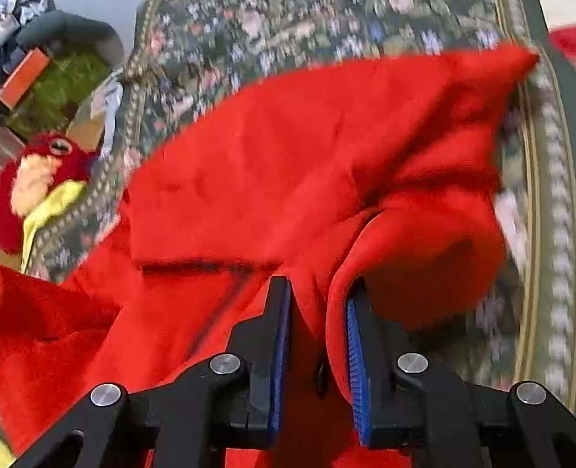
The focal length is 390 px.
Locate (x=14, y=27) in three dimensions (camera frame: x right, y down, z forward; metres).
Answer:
(-1.276, -0.884, 1.241)

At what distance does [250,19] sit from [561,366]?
65.2 cm

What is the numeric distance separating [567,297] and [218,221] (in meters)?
0.255

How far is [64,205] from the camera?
616 mm

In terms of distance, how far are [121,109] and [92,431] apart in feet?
2.393

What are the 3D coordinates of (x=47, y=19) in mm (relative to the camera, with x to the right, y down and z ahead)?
(-1093, -905, 1271)

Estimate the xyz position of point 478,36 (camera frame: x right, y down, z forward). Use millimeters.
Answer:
(188, -193, 313)

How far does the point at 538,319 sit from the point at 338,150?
0.174 meters

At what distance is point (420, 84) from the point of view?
9.90 inches

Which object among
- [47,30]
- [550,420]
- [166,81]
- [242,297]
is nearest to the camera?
[550,420]

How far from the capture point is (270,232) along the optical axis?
0.270 m

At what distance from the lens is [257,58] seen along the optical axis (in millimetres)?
453

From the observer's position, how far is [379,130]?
0.810 ft

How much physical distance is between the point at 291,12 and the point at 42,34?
1.402 metres

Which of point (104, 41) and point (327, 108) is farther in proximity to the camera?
point (104, 41)

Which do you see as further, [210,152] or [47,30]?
[47,30]

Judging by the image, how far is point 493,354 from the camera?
0.589ft

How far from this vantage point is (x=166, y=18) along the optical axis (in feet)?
2.088

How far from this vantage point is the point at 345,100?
29.6 cm

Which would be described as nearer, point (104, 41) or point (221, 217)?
point (221, 217)

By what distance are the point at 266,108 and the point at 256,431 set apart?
30.6 cm

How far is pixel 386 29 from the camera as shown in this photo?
1.174 feet

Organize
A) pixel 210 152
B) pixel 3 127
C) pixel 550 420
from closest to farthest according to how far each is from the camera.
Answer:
pixel 550 420 → pixel 210 152 → pixel 3 127
